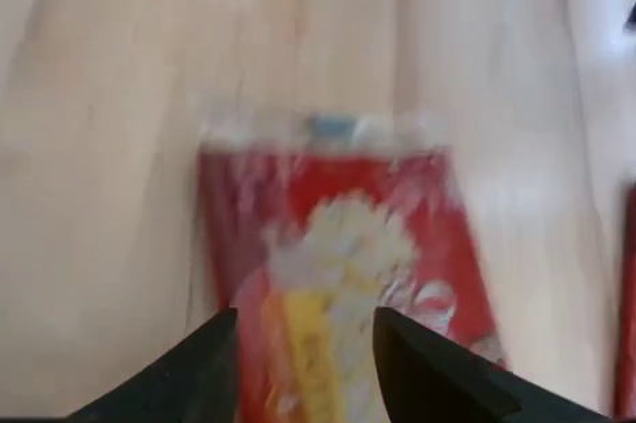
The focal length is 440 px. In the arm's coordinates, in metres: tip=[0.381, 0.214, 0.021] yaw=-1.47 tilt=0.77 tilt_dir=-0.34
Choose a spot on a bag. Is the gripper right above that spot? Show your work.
Bag: at (341, 273)
Spot straight below the gripper: (284, 332)
Offset right in the image ≈ 0.020 m
Offset up in the image ≈ 0.019 m
Image right, in the arm's axes = (cos(yaw), sin(yaw)) = (cos(-1.47), sin(-1.47)) = (0.101, -0.995)
Image up, in the arm's axes = (-sin(yaw), cos(yaw)) = (0.995, 0.101)
Move = offset right × image right + offset up × image up = 0.020 × (0.101, -0.995) + 0.019 × (0.995, 0.101) = (0.021, -0.018) m
Target = tip + move = (0.381, 0.214) + (0.021, -0.018) = (0.402, 0.196) m
Length of the move = √(0.021² + (-0.018)²) = 0.028 m
Lined up (within 0.02 m)? 0.028 ≥ 0.02, so no
